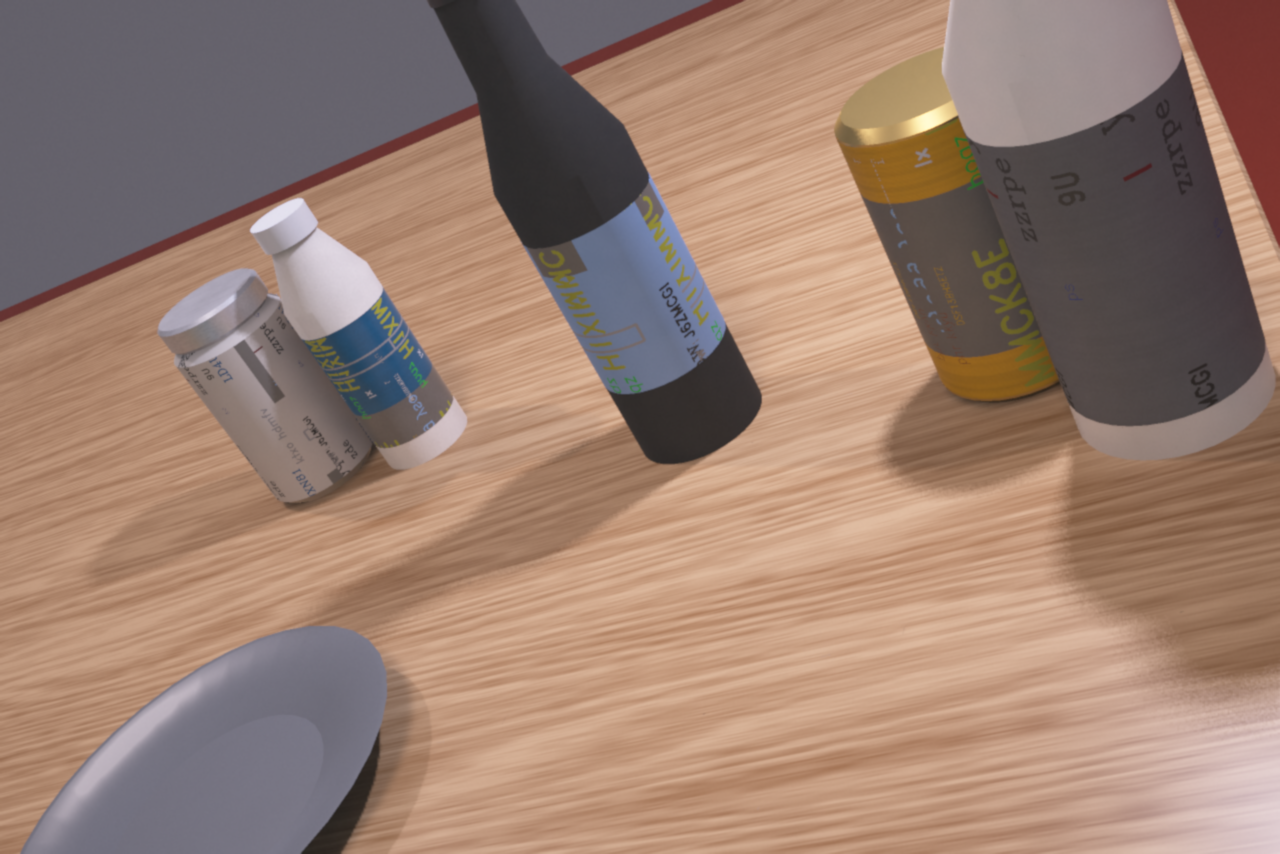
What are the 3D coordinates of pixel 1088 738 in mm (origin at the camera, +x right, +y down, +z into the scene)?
(125, 87, 382)

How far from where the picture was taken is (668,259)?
0.561 meters

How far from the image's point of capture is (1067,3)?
38.6cm

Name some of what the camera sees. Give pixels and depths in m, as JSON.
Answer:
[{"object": "jar", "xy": [265, 387], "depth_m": 0.706}]

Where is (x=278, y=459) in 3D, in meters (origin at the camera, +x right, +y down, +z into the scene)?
(-0.191, 0.017, 0.725)

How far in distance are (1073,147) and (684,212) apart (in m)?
0.446

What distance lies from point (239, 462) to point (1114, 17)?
608mm

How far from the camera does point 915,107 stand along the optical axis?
47.2 cm

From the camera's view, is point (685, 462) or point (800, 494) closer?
point (800, 494)

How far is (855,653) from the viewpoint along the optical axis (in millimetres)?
452

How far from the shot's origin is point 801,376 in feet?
2.009

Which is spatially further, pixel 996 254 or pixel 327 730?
pixel 327 730

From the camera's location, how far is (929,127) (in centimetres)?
46.3

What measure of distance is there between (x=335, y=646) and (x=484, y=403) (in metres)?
0.203

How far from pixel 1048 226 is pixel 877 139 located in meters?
0.077

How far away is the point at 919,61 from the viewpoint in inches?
19.89

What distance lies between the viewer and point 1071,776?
1.227 ft

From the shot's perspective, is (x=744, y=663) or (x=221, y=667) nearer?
(x=744, y=663)
